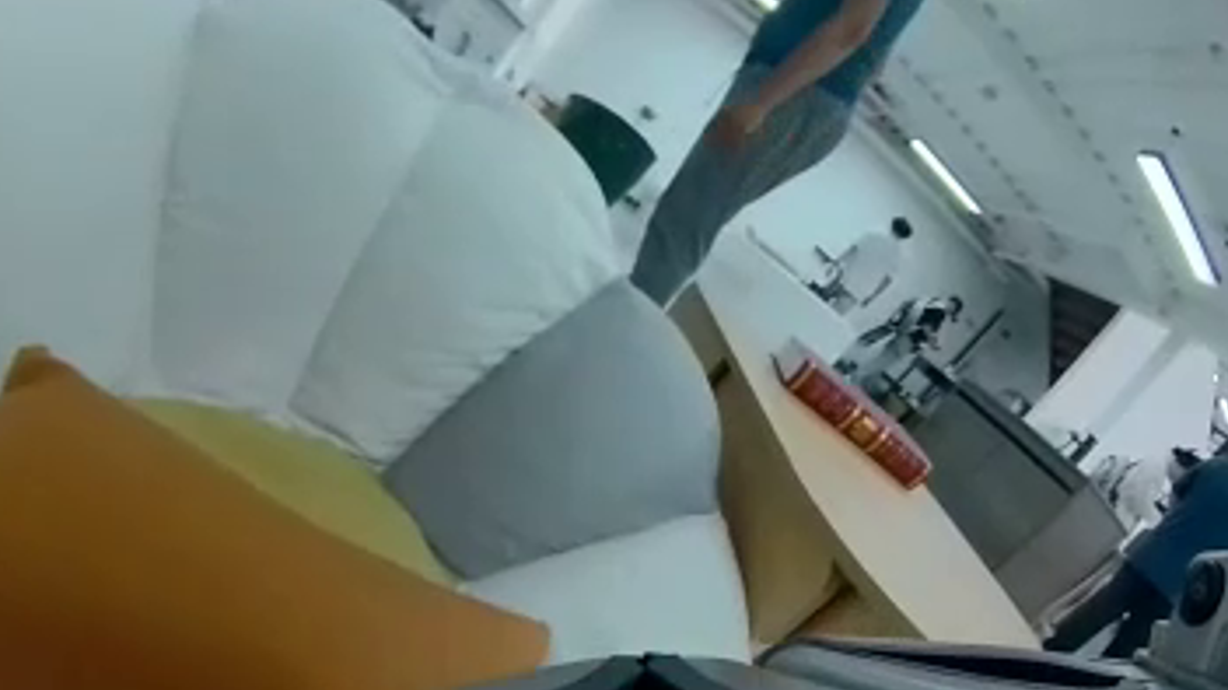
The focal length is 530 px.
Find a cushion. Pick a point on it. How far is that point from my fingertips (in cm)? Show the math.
Where the fingertips would meet: at (681, 629), depth ≈ 11.0 cm
Cushion: at (589, 439), depth ≈ 47.5 cm
Ahead = object depth - fingertip depth = 47.5 - 11.0 = 36.5 cm
Right of the fingertips ≈ -5.9 cm
Down from the fingertips ≈ -0.5 cm
Straight-line distance = √(ahead² + right² + down²) = √(36.5² + (-5.9)² + (-0.5)²) = 37.0 cm
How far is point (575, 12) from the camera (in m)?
4.343
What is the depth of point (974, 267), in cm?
470.1
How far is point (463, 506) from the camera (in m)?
0.446
